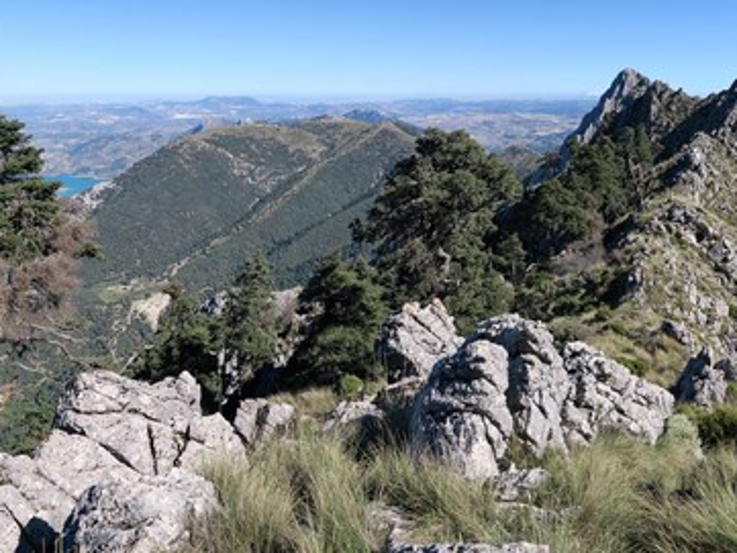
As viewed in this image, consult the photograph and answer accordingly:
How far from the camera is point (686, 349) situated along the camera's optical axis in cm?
3548

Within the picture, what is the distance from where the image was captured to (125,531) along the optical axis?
6.37 m

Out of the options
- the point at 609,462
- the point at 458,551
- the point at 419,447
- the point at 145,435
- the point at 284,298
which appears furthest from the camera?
the point at 284,298

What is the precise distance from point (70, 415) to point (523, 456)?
9.79 metres

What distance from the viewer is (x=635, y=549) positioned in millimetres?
5325

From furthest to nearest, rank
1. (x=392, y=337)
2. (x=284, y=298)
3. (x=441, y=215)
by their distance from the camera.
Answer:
(x=284, y=298) → (x=441, y=215) → (x=392, y=337)

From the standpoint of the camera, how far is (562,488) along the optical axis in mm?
6598

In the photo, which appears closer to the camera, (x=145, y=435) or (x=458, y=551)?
(x=458, y=551)

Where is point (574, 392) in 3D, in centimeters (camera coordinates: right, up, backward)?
(459, -259, -1560)

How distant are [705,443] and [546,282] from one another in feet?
109

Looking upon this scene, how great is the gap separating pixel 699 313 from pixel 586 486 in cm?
3965

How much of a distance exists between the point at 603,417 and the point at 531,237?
141 feet

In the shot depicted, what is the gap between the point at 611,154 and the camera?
61.1 meters

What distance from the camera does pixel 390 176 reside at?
145 feet

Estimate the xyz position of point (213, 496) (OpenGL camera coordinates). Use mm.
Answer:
(-1367, -2015, -6969)

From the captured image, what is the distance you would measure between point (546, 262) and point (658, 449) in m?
44.2

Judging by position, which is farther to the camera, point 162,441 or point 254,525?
point 162,441

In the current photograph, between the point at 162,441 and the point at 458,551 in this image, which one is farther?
the point at 162,441

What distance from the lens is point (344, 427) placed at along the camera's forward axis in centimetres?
1163

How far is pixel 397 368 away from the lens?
27.9 m

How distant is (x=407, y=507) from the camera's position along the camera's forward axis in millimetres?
6733

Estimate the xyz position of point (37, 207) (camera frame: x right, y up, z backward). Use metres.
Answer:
(-11.47, 2.47, -28.19)

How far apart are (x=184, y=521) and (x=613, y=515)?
3.65m
